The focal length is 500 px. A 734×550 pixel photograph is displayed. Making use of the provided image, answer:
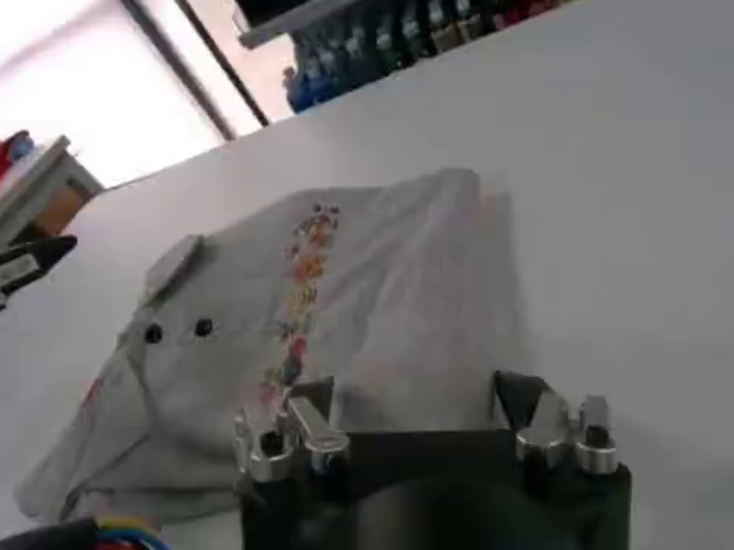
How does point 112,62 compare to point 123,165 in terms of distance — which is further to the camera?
point 123,165

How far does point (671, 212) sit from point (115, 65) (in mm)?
2462

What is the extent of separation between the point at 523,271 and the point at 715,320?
0.314 ft

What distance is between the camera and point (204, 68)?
2.124 meters

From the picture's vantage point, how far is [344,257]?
31.0 cm

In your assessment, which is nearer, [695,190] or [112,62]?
[695,190]

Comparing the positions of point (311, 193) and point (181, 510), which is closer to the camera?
point (181, 510)

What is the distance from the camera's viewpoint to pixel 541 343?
235 millimetres

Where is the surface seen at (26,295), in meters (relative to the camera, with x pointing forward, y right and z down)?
(0.599, -0.392, 0.024)

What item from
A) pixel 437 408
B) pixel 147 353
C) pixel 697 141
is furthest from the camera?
pixel 147 353

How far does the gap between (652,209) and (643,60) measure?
154 mm

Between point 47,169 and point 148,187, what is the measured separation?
68.1 centimetres

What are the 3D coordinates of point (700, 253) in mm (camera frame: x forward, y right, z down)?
(225, 161, -11)

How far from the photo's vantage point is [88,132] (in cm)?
250.0

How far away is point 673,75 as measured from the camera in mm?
316

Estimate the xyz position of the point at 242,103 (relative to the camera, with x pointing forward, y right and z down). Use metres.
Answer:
(2.219, -0.537, -0.746)

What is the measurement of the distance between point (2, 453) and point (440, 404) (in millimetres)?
375

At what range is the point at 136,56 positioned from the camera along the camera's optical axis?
2.146 m

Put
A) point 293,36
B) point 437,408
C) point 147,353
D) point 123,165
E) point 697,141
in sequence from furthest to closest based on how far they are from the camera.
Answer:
point 123,165
point 293,36
point 147,353
point 697,141
point 437,408

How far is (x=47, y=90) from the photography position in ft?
7.725

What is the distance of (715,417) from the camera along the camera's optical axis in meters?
0.177

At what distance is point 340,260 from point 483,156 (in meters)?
0.136

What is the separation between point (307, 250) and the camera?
33.0cm
